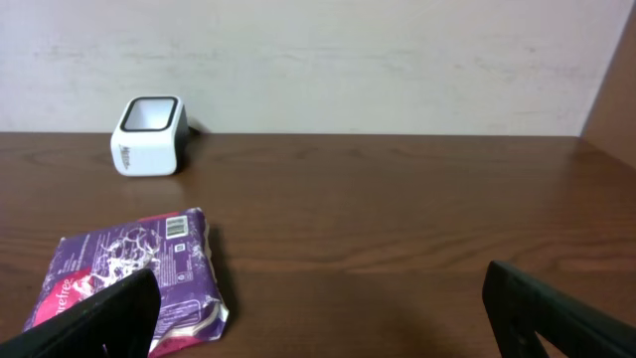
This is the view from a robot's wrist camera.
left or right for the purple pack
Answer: left
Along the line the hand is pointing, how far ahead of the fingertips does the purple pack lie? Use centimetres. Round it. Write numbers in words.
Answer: fifteen centimetres
